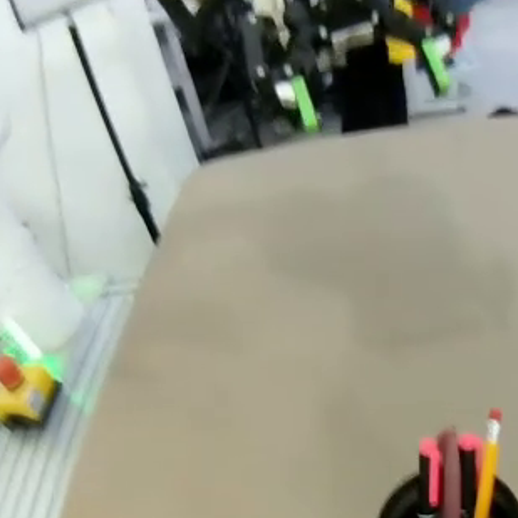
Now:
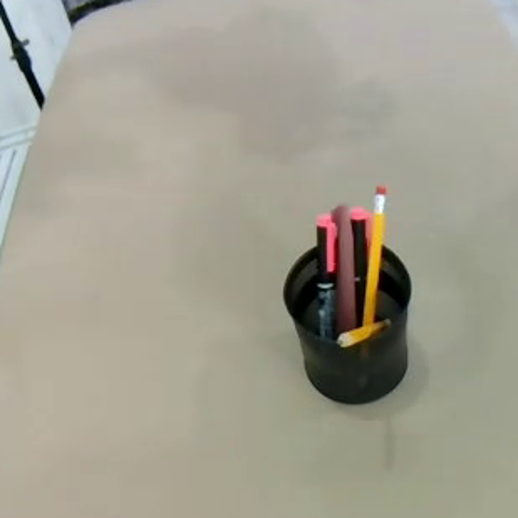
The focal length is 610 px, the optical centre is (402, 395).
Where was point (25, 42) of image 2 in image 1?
[144, 184]
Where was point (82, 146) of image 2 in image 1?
[185, 311]
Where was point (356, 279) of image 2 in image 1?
[462, 512]
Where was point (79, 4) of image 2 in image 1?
[212, 144]
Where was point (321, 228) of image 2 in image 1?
[423, 457]
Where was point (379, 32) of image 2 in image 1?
[502, 203]
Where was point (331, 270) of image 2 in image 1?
[433, 503]
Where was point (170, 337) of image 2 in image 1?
out of view
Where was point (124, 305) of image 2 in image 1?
[211, 499]
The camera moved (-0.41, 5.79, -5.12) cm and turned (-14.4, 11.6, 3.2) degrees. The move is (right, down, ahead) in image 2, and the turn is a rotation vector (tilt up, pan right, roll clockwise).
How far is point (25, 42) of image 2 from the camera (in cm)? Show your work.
In image 1: (144, 184)
Lens distortion: too large to triangulate
Estimated depth ≈ 83.2 cm
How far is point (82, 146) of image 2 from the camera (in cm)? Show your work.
In image 1: (185, 311)
Lens distortion: too large to triangulate
Estimated depth ≈ 58.4 cm
